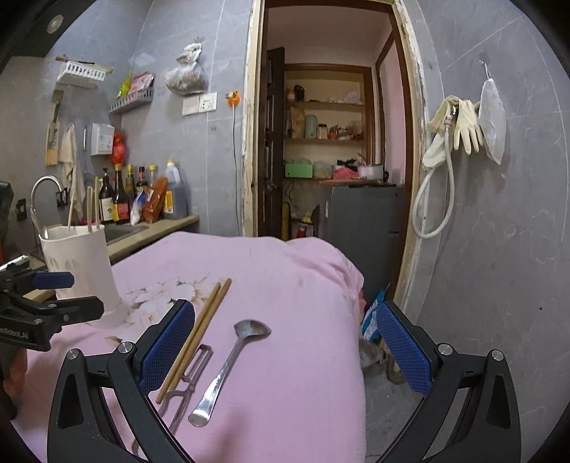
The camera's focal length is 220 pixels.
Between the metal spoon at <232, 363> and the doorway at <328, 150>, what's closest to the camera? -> The metal spoon is closest.
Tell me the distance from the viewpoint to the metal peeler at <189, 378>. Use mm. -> It's 164 millimetres away.
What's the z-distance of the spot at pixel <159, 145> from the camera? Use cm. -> About 85.4 centimetres from the camera.
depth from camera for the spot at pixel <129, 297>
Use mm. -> 285 millimetres from the camera.
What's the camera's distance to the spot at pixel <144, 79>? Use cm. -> Estimated at 70.5 centimetres.
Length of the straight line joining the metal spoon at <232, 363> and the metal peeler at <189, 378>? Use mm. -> About 47 millimetres, straight-line.
